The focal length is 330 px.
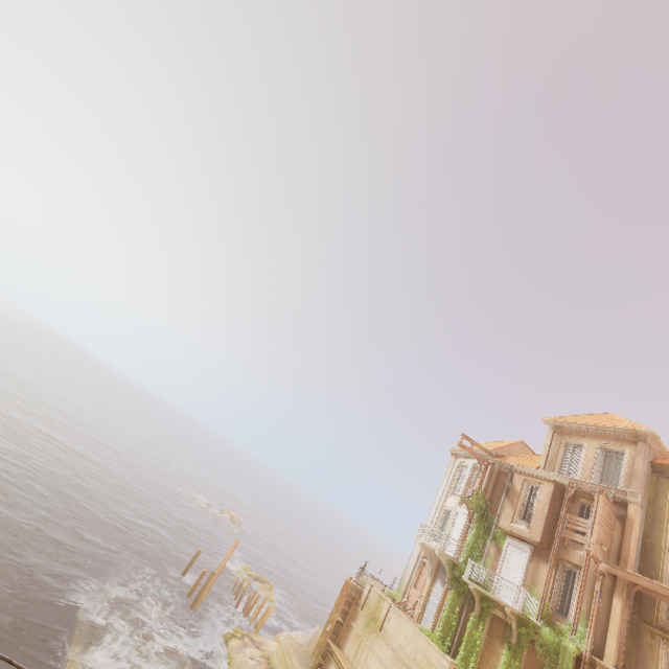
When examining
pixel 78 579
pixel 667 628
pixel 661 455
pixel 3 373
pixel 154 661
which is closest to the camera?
pixel 667 628

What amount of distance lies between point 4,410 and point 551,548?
208 ft

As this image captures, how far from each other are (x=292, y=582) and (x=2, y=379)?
203 ft

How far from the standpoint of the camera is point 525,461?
960 inches

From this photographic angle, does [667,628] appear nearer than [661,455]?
Yes

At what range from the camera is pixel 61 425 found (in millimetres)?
55125

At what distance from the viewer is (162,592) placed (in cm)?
2711

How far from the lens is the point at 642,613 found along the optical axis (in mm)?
17125

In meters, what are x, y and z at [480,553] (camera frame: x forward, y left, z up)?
(22.73, -9.91, -14.88)

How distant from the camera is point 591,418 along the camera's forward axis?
23219mm

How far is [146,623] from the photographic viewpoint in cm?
2142

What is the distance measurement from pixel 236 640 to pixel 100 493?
25091mm

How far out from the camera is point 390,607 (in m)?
20.0

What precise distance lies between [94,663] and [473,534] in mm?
22588

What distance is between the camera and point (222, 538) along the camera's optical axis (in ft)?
165

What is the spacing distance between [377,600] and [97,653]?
1521 centimetres

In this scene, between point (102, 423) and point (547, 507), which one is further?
point (102, 423)

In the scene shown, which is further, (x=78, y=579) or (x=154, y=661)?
(x=78, y=579)

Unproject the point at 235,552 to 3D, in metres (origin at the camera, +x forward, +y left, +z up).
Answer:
(47.97, 14.17, -31.25)

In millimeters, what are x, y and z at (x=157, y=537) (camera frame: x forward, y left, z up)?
(36438, 19300, -22147)

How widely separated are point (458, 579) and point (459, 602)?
3.95 ft

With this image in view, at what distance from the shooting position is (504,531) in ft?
73.4

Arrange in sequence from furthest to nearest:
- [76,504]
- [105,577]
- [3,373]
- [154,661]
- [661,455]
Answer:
[3,373]
[76,504]
[105,577]
[661,455]
[154,661]
